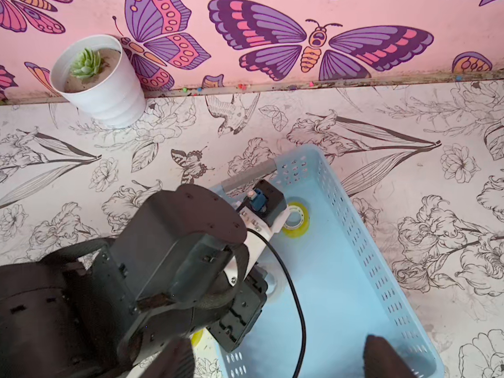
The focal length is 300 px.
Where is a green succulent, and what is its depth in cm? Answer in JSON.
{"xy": [87, 64], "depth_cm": 50.9}
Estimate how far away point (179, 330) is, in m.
0.20
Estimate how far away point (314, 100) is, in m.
0.55
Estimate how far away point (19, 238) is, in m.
0.51
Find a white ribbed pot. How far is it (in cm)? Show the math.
Location: (110, 102)
Endpoints: (81, 110), (125, 54)
Span in pixels = sqrt((125 - 81)^2 + (110 - 54)^2) = 71 px
Real span: about 11.7 cm
Depth = focal length * real span / span in pixels = 300 * 11.7 / 71 = 49.4 cm
